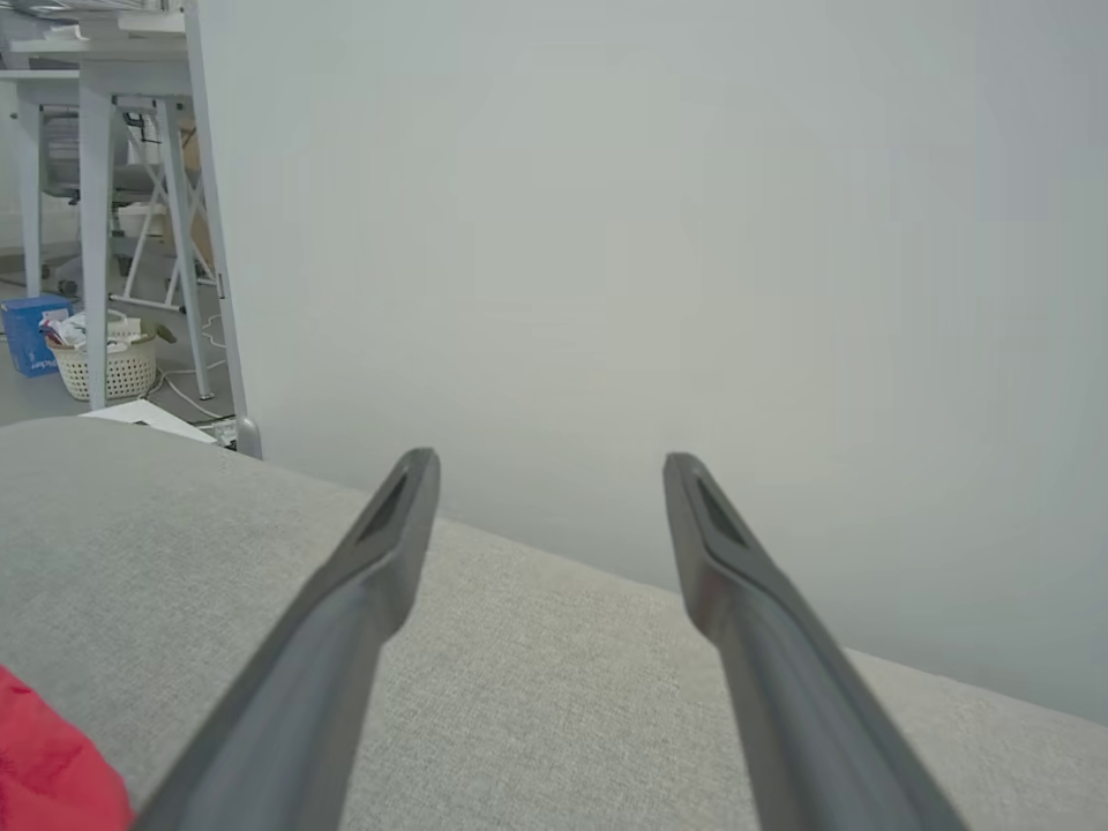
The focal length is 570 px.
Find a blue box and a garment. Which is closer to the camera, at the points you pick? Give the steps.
Blue box: at (21, 313), depth ≈ 150.3 cm
Garment: at (10, 771), depth ≈ 19.9 cm
Depths: 19.9 < 150.3
Closer: garment
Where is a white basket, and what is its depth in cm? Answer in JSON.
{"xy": [134, 361], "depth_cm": 141.9}
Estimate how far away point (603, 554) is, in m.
0.646
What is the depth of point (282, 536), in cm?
41.3
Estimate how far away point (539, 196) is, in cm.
53.9
